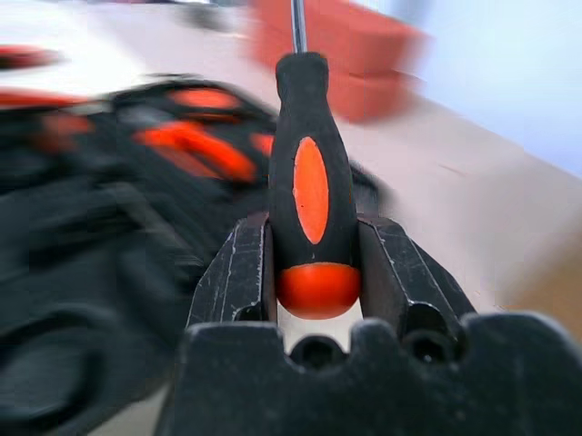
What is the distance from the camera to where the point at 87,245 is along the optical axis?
0.675 feet

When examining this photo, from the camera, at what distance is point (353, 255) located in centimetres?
9.4

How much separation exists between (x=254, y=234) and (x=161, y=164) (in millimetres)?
201

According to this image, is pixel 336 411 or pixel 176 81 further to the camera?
pixel 176 81

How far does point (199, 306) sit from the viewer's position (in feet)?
0.21

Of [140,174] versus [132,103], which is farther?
[132,103]

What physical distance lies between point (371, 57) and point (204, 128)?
0.23 meters

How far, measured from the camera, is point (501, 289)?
0.27 m

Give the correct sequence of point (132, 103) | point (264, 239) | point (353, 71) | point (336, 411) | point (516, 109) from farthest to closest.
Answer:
point (516, 109)
point (353, 71)
point (132, 103)
point (264, 239)
point (336, 411)

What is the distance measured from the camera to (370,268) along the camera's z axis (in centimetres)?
8.6

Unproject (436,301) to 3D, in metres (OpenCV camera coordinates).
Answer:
(0.026, 0.015, 0.064)

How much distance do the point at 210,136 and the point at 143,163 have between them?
7.4 cm

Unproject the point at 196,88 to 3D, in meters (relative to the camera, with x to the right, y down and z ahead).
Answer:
(-0.097, -0.138, 0.383)

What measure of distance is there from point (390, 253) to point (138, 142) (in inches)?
10.14

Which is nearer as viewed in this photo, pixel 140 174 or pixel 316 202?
pixel 316 202

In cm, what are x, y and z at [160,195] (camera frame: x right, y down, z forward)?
(-8.5, -1.4, 24.1)

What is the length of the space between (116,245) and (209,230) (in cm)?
5.5

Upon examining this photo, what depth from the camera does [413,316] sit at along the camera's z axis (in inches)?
2.49

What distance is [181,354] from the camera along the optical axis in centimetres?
6.0

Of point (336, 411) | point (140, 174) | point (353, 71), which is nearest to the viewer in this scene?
point (336, 411)

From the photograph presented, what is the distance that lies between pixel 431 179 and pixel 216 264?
387 mm

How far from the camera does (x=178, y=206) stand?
238 millimetres

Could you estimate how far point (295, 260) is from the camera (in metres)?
0.09
